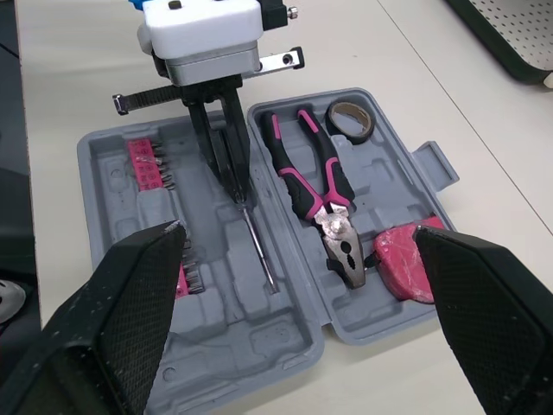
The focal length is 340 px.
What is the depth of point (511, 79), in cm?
38.8
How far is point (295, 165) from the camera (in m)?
0.27
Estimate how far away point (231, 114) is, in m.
0.21
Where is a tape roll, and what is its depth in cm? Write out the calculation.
Pixel: (348, 120)
Edge pixels: (327, 112), (372, 132)
Apparent size = sqrt((372 - 327)**2 + (132 - 112)**2) = 49 px
True size ~ 4.3 cm
Depth = focal length * true size / apparent size = 340 * 4.3 / 49 = 29.8 cm
